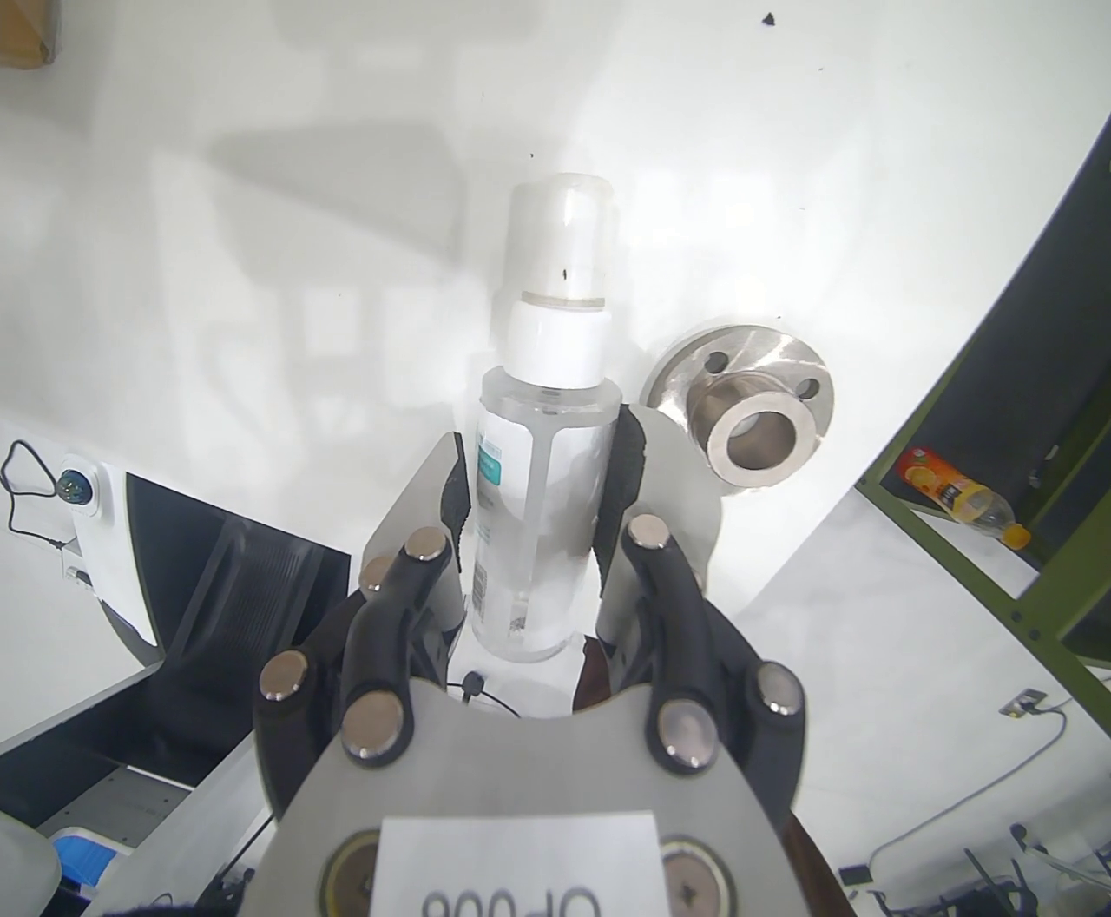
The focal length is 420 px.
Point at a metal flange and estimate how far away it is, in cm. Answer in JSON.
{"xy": [750, 392], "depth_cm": 11.5}
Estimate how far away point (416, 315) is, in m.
0.132
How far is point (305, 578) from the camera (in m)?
0.616
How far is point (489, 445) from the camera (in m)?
0.104
